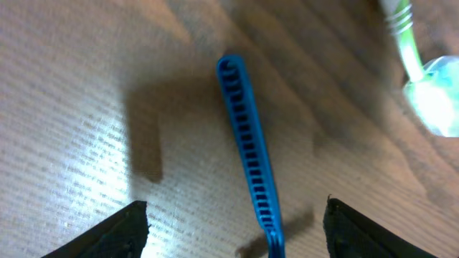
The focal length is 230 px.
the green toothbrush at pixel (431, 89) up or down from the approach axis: up
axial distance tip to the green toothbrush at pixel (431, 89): 1.6 inches
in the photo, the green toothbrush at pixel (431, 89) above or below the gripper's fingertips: above
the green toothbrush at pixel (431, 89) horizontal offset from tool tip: right: 3.9 inches
